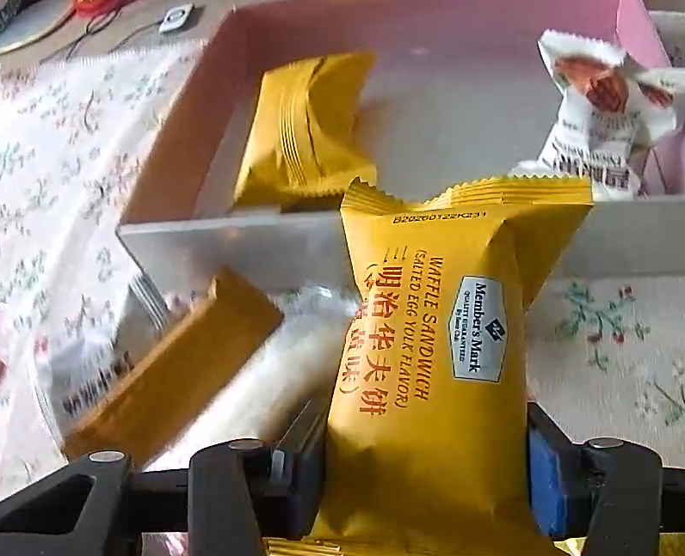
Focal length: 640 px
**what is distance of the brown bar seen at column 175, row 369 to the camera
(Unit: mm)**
244mm from the camera.

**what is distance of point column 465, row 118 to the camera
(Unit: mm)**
332mm from the camera.

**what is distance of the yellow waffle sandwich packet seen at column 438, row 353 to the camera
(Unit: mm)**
125mm from the camera.

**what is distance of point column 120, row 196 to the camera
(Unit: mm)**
375mm from the camera.

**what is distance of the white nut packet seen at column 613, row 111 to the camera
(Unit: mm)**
236mm from the camera.

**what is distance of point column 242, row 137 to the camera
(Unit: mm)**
368mm from the camera.

